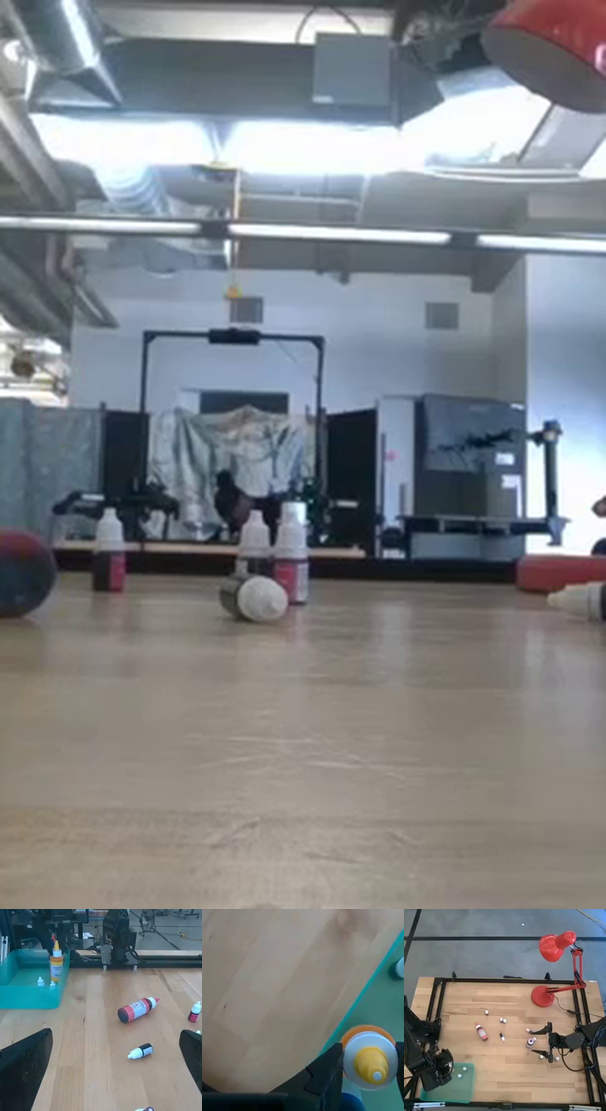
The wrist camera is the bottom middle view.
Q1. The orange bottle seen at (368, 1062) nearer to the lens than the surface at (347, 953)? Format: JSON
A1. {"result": true}

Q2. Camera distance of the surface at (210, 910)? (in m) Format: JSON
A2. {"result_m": 0.206}

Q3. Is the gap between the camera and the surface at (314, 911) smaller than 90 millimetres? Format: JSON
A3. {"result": false}

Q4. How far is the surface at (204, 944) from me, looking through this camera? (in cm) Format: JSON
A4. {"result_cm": 20.7}

